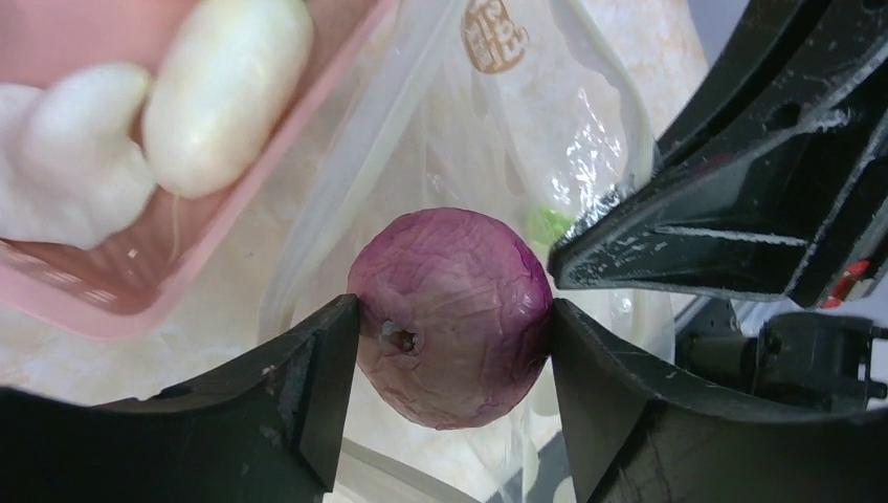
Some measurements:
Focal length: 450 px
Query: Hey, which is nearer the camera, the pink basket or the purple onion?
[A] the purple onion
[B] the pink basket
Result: A
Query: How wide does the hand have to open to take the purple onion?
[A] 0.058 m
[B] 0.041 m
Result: A
